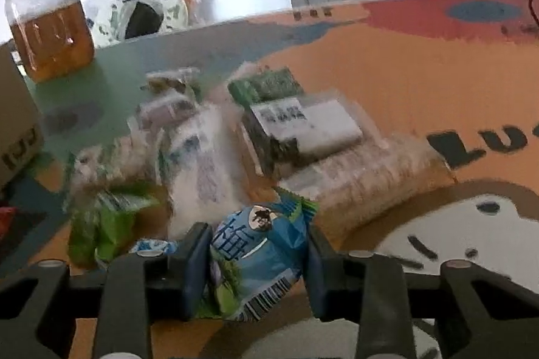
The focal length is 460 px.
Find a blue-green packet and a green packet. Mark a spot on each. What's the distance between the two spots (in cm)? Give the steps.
Blue-green packet: pixel (257, 257), depth ≈ 12.1 cm
Green packet: pixel (273, 85), depth ≈ 31.9 cm
Offset in the image plane ≈ 6.6 cm
Depth offset = 31.9 − 12.1 = 19.8 cm
Total distance = √(offset in the image plane² + depth offset²) = √(6.6² + 19.8²) = 20.9 cm
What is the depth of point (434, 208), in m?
0.217
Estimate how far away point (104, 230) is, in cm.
21.7
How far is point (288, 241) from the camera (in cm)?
12.2
